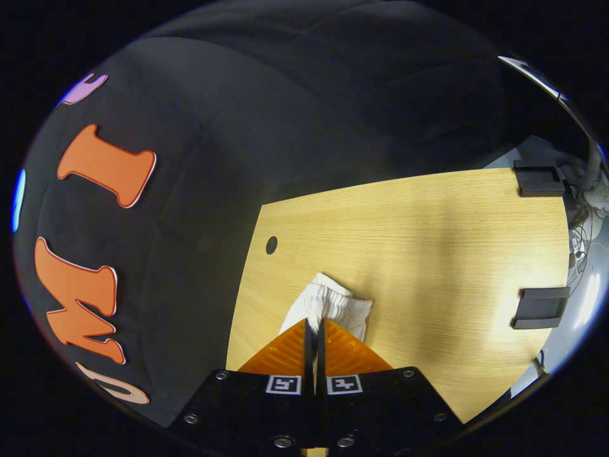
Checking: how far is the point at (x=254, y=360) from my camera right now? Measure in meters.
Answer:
About 0.081 m.
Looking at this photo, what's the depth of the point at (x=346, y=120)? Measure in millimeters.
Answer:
It's roughly 645 mm from the lens.
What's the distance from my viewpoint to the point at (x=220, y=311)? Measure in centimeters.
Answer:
It's about 54.5 cm away.
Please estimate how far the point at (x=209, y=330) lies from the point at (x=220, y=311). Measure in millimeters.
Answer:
My estimate is 81 mm.
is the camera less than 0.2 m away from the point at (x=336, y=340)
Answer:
Yep
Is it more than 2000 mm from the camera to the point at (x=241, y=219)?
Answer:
Nope
